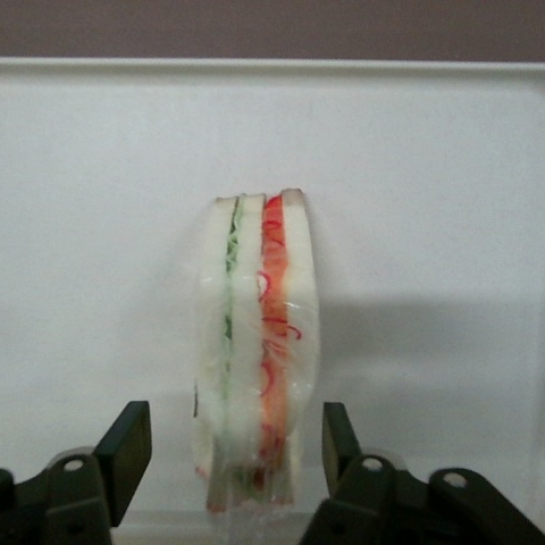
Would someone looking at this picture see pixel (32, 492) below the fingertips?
Yes.
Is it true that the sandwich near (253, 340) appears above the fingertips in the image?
Yes.
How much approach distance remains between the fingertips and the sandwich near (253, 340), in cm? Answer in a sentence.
Projected onto the approach axis, the distance from the fingertips to the sandwich near (253, 340) comes to 1.3 cm.
